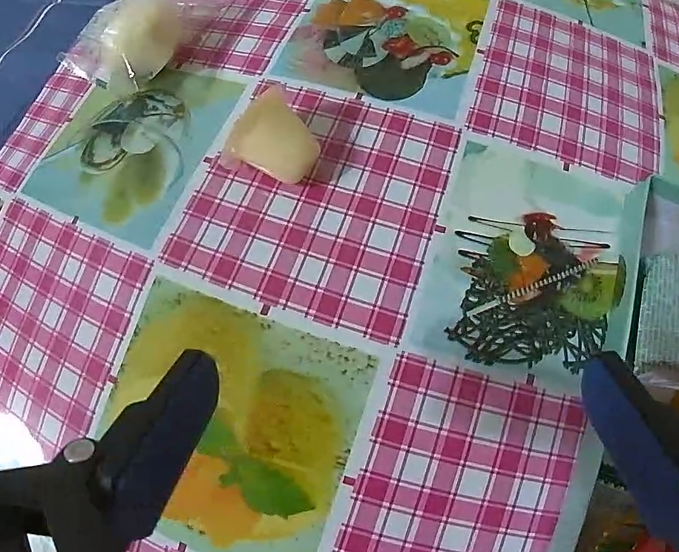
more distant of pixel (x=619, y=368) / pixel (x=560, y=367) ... Pixel (x=560, y=367).
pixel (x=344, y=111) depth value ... 242 mm.
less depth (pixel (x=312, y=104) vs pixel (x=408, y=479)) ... Pixel (x=408, y=479).
